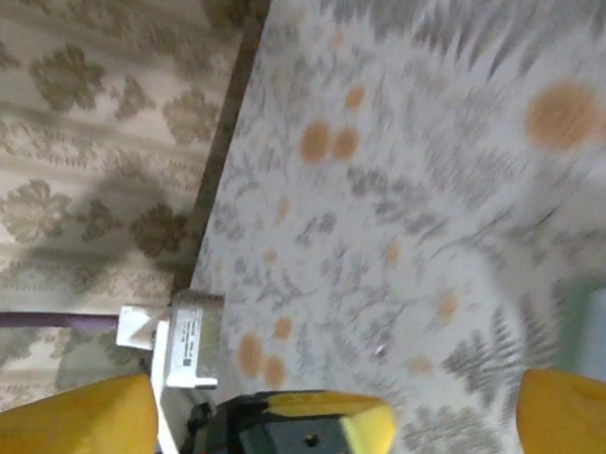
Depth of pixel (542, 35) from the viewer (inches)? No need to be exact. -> 11 in.
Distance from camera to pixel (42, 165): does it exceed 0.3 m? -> Yep
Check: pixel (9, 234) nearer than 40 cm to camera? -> Nope
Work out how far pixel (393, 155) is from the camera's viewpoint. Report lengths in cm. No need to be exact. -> Around 37 cm.
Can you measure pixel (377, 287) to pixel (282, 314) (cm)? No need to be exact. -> Just about 11 cm.
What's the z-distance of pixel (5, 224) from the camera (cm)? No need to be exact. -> Around 53 cm.
